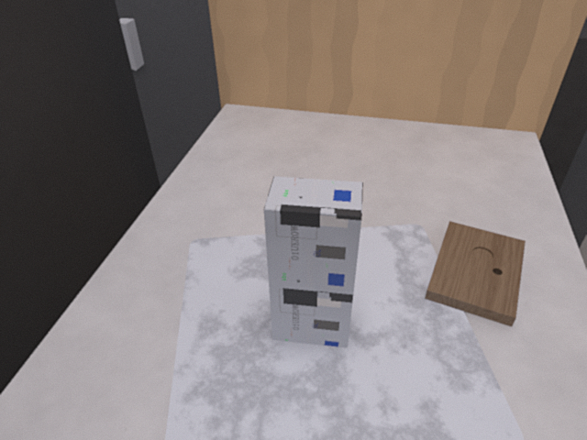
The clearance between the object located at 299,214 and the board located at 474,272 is 4 in.
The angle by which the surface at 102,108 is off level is 90 deg.
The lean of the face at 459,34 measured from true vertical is 0 deg.
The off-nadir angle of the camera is 50 deg.
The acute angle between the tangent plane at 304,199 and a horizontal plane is 0 deg.
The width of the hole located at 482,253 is 1 in.
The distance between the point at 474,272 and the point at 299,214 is 11 in.
